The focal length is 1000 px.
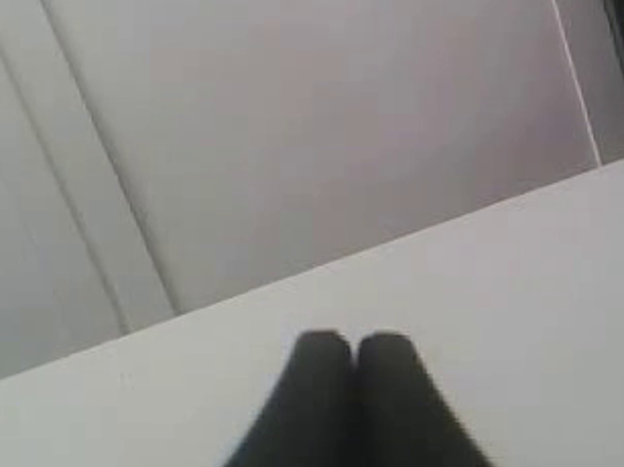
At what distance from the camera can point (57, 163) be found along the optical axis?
3.533 ft

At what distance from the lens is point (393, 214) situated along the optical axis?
1119 millimetres

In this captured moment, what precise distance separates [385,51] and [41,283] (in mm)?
464

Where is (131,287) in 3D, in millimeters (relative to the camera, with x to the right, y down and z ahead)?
(-202, 59, 1137)

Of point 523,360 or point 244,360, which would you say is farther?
point 244,360

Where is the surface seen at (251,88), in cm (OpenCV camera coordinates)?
(-6.5, -15.3, 104.9)

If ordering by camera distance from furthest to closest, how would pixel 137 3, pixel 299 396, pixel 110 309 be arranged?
pixel 110 309
pixel 137 3
pixel 299 396

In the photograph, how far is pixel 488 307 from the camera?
2.008 ft

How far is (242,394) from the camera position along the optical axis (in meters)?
0.622

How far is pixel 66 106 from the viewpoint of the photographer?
105.2 cm

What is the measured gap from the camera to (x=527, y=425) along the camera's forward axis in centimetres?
49.4

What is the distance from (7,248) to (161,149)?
0.691 feet

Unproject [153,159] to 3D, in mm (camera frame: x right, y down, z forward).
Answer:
(-171, -80, 1084)

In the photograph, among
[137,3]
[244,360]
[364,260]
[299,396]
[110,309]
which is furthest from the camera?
[110,309]

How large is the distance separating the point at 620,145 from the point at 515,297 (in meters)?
0.510

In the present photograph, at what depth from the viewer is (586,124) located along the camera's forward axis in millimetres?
1097

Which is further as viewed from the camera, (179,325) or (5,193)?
(5,193)

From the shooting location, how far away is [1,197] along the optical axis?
1.103m

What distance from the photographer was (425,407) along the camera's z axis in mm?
95

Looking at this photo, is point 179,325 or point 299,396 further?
point 179,325

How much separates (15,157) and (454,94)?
0.475 metres

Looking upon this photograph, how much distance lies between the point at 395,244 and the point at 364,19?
36.0 cm

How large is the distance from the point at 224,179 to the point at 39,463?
50.2 centimetres
